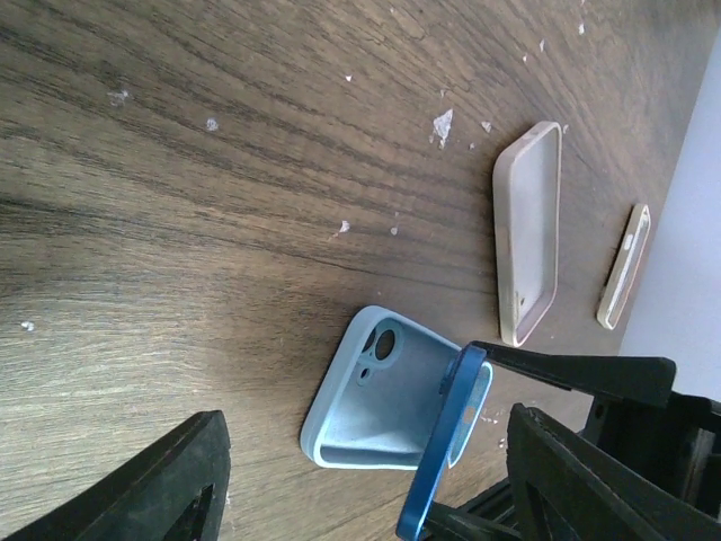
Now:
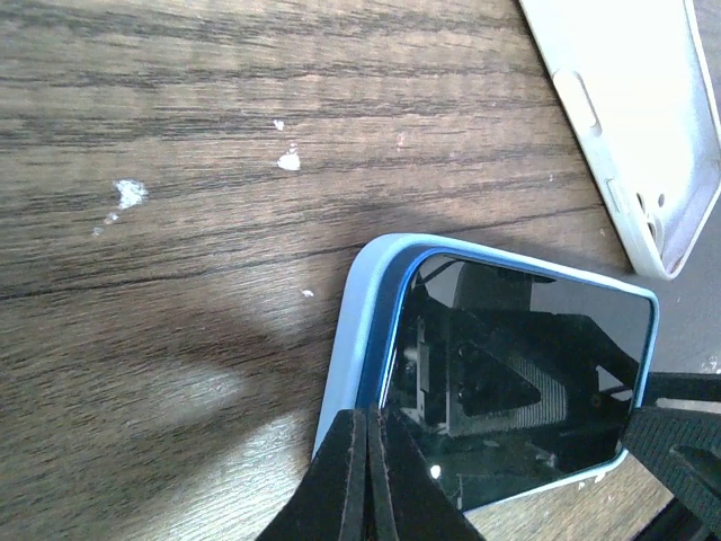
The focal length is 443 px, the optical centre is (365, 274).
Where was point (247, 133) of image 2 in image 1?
[385, 214]
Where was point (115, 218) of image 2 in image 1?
[337, 236]
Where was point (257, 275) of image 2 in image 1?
[367, 278]
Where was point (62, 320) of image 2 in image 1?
[307, 273]
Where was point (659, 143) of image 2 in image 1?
[528, 270]
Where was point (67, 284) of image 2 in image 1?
[314, 258]
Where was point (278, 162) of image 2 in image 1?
[390, 230]
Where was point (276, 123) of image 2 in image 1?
[395, 213]
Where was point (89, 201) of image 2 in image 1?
[333, 226]
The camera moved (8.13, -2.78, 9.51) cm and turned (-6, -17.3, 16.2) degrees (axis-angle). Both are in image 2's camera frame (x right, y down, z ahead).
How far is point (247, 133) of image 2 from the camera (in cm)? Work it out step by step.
Match in image 1: (385, 214)
Lens distortion: small
Without the rotation = (385, 214) rotated by (6, 17.3, -16.2) degrees = (499, 138)
Shift in x = 499 - 247 = 252 px
Pixels from centre = 499 - 365 = 134 px
Depth = (focal length * move right - pixels from centre * move ahead) / shift = (443 * 8.13 - 134 * 9.51) / 252 = (3601.59 - 1274.34) / 252 = 2327.25 / 252 = 9.2 cm
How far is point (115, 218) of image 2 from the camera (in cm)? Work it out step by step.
Match in image 1: (337, 236)
Lens distortion: small
Without the rotation = (337, 236) rotated by (6, 17.3, -16.2) degrees = (455, 178)
Shift in x = 455 - 115 = 340 px
Pixels from centre = 455 - 365 = 90 px
Depth = (focal length * move right - pixels from centre * move ahead) / shift = (443 * 8.13 - 90 * 9.51) / 340 = (3601.59 - 855.9) / 340 = 2745.69 / 340 = 8.1 cm
